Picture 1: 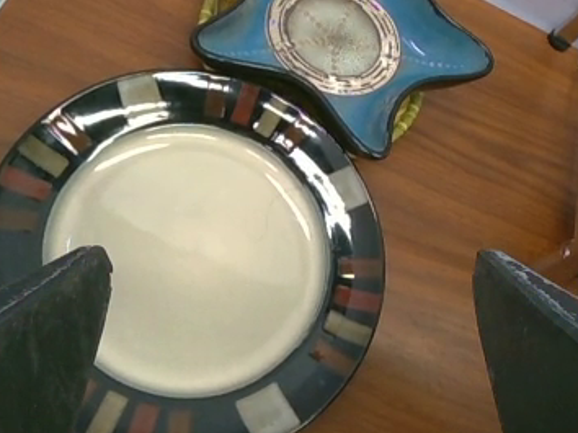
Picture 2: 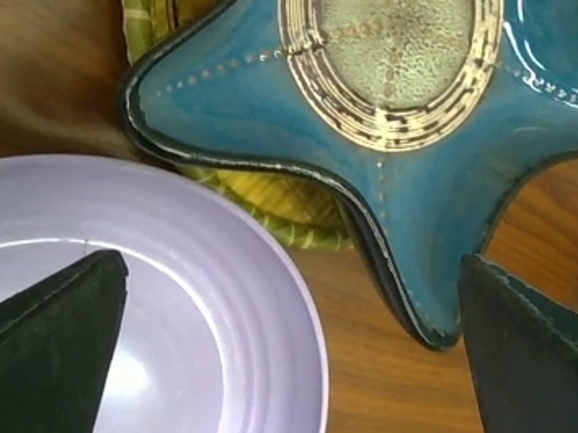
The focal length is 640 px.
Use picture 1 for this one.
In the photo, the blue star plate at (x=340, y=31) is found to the right of the gripper.
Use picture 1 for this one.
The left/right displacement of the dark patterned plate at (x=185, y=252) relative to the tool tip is 2.8 inches to the left.
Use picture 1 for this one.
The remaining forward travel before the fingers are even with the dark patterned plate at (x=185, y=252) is 4.8 inches.
